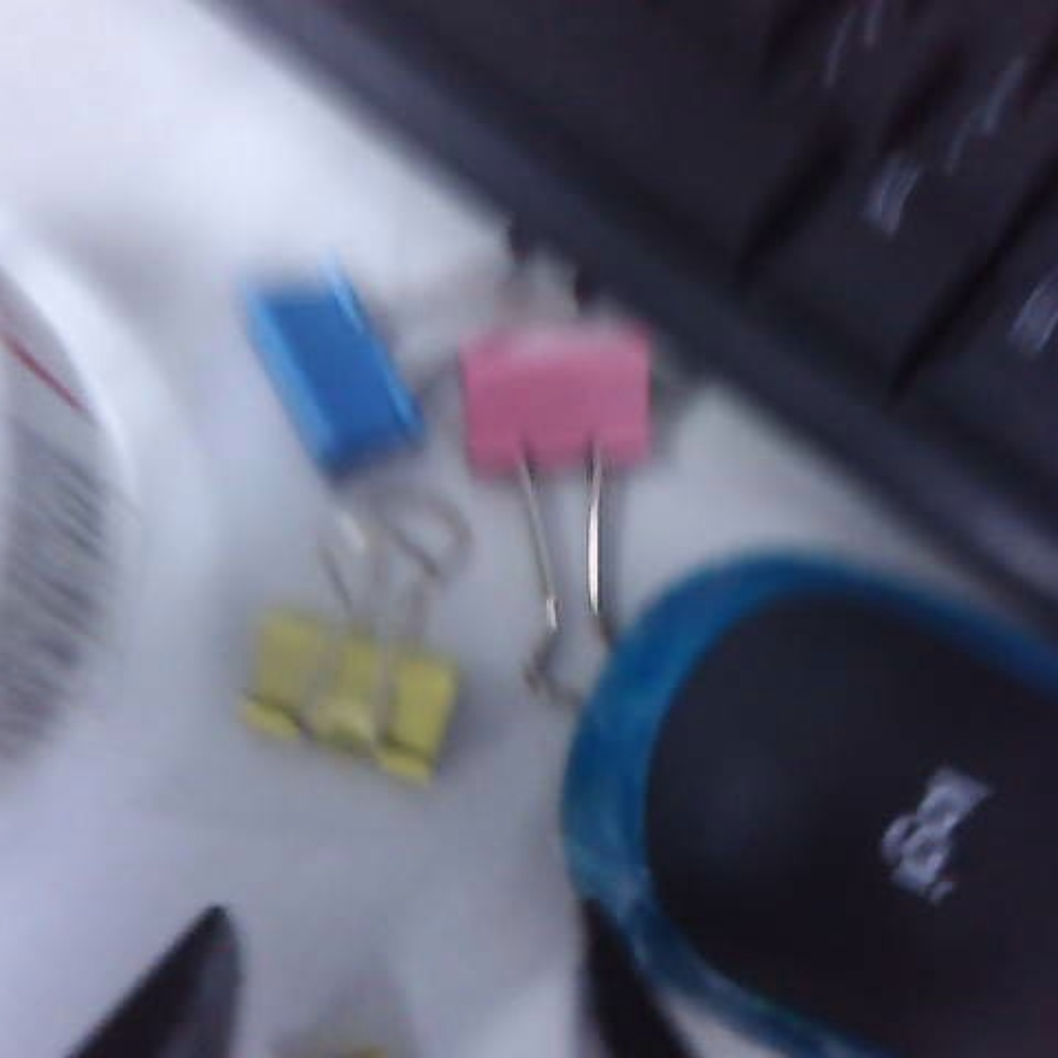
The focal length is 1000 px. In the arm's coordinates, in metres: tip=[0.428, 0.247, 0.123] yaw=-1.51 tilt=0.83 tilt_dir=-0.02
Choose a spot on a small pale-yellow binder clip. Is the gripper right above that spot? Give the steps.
Small pale-yellow binder clip: at (355, 686)
Where the gripper would land: (415, 886)
Error right in the image ≈ -0.010 m
Error up in the image ≈ 0.025 m
Image right, in the arm's axes = (cos(yaw), sin(yaw)) = (cos(-1.51), sin(-1.51)) = (0.061, -0.998)
Image up, in the arm's axes = (-sin(yaw), cos(yaw)) = (0.998, 0.061)
Move = error right × image right + error up × image up = -0.010 × (0.061, -0.998) + 0.025 × (0.998, 0.061) = (0.024, 0.012) m
New position = tip + move = (0.428, 0.247) + (0.024, 0.012) = (0.452, 0.259) m
Distance to move = √(0.024² + 0.012²) = 0.027 m
Lined up (within 0.02 m)? 0.027 ≥ 0.02, so no
